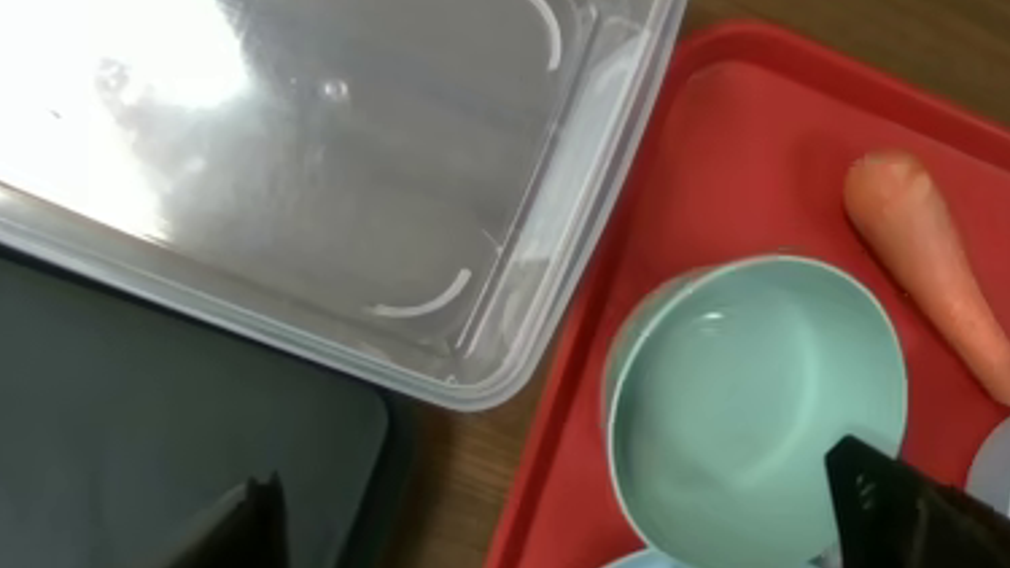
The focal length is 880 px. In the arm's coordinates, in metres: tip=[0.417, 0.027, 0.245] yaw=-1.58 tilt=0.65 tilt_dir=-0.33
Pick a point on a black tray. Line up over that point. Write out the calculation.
Black tray: at (14, 405)
Spot straight below the gripper: (473, 424)
Gap right in the image ≈ -0.151 m
Gap up in the image ≈ 0.000 m
Image right, in the arm's axes = (cos(yaw), sin(yaw)) = (cos(-1.58), sin(-1.58)) = (-0.009, -1.000)
Image up, in the arm's axes = (-sin(yaw), cos(yaw)) = (1.000, -0.009)
Move = gap right × image right + gap up × image up = -0.151 × (-0.009, -1.000) + 0.000 × (1.000, -0.009) = (0.001, 0.151) m
Target = tip + move = (0.417, 0.027) + (0.001, 0.151) = (0.418, 0.178) m
Length of the move = √(0.001² + 0.151²) = 0.151 m
Lined up before moving (within 0.02 m)? 0.151 ≥ 0.02, so no
